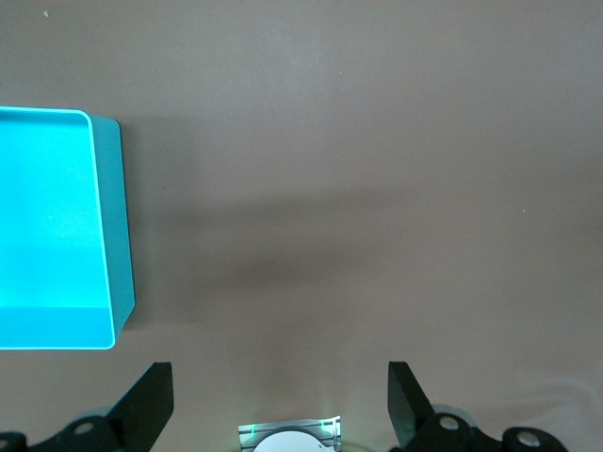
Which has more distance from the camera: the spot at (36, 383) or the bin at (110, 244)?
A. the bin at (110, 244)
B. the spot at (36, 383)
B.
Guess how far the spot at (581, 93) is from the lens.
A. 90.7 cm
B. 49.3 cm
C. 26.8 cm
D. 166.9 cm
B.
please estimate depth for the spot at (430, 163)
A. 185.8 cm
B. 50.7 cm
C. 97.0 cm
B.
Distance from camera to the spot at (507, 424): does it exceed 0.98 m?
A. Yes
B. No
B.
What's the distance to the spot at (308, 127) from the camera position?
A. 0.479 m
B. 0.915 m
A.
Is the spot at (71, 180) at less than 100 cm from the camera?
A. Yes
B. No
A.
